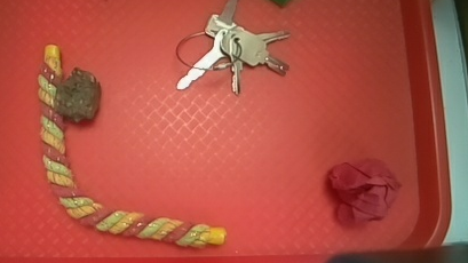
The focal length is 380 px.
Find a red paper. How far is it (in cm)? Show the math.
Location: (362, 193)
Endpoints: (358, 161), (371, 220)
Size in pixels = sqrt((371 - 358)**2 + (220 - 161)**2) = 60 px
Actual size ~ 4.2 cm
Depth = focal length * actual size / size in pixels = 380 * 4.2 / 60 = 26.6 cm
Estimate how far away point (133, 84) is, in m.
0.30
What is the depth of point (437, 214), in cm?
27.6
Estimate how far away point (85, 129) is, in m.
0.29
